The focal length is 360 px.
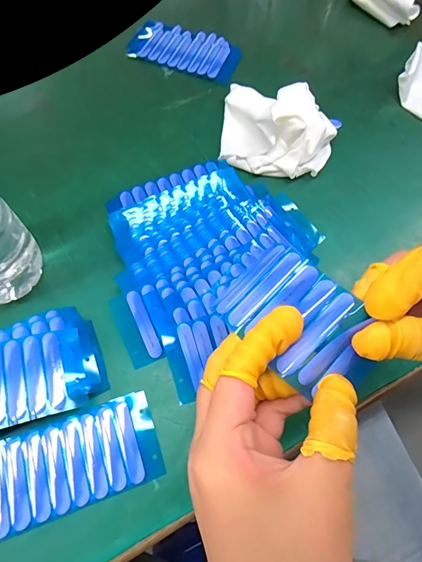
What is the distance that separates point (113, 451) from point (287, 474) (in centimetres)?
13.4

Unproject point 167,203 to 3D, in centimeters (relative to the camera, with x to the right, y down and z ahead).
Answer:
(-3.6, -6.5, 29.6)

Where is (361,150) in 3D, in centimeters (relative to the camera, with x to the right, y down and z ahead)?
(14.8, -12.8, 35.1)

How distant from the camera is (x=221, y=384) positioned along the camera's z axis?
0.159m

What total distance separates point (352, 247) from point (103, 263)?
21.2cm

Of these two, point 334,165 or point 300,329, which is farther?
point 334,165

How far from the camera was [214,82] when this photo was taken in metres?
0.382

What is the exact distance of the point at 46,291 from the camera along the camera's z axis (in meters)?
0.280

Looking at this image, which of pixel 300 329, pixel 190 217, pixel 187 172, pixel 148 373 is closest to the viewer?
pixel 300 329

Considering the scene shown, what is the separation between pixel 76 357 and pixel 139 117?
250 mm

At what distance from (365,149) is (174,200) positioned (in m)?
0.203

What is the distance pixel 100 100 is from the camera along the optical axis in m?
0.371

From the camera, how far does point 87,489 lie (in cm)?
22.4

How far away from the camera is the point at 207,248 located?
10.64 inches

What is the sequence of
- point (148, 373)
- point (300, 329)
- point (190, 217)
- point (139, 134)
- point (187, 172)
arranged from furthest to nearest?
point (139, 134)
point (187, 172)
point (190, 217)
point (148, 373)
point (300, 329)

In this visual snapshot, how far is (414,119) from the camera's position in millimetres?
369

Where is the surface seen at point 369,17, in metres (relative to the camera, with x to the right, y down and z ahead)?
(0.197, -0.329, 0.444)

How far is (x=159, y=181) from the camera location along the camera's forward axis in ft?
1.037

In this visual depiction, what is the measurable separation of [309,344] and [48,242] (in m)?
0.230

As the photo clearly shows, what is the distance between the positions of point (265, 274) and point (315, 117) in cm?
20.7

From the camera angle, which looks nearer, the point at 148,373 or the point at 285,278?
the point at 285,278

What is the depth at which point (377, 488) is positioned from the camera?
33.7 cm

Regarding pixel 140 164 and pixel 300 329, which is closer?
pixel 300 329
